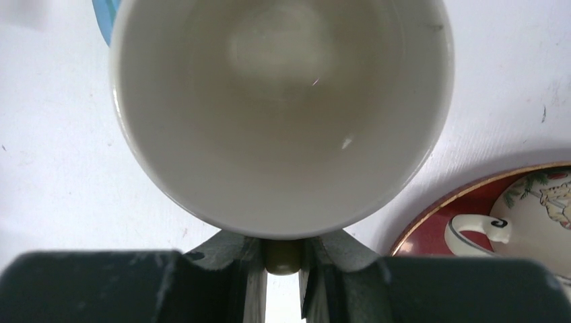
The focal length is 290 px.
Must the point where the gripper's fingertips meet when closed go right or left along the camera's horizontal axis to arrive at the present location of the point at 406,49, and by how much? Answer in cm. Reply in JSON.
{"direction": "right", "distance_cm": 3.6}

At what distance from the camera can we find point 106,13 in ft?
0.533

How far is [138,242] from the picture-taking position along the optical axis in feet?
1.070

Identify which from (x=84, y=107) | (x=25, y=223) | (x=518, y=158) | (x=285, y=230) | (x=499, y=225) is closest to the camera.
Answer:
(x=285, y=230)

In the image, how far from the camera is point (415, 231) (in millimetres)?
264

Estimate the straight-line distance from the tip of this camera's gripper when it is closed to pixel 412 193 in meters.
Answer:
0.161

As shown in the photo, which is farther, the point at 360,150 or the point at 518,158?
the point at 518,158

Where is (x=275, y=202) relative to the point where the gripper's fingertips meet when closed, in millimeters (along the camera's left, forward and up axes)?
(2, -64, 6)

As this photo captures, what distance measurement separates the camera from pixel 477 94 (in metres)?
0.232

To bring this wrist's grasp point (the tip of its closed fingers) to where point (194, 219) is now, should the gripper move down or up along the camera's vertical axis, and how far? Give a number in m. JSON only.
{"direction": "down", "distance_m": 0.040}

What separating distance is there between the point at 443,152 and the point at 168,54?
0.236 meters

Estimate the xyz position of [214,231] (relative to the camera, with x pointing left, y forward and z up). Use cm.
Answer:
(7.5, 30.5, -7.0)

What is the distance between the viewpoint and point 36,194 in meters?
0.334

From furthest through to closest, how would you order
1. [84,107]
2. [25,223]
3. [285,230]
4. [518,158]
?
[25,223] → [84,107] → [518,158] → [285,230]

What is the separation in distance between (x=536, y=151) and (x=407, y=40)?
0.230 metres

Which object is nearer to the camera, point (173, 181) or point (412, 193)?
point (173, 181)

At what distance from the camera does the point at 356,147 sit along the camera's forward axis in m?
0.093

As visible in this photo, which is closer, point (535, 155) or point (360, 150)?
point (360, 150)

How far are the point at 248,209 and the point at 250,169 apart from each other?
1.5 cm

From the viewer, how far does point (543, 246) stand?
183 mm

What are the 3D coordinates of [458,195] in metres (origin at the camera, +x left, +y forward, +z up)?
(-0.138, 0.231, -0.025)

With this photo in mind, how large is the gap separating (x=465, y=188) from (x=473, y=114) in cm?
6.1

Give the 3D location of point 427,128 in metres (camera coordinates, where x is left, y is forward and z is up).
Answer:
(-0.039, 0.080, 0.010)

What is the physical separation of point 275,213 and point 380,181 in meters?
0.031

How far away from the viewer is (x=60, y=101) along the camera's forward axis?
29.8 centimetres

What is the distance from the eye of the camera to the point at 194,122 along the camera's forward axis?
94 millimetres

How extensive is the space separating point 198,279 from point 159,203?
0.299 m
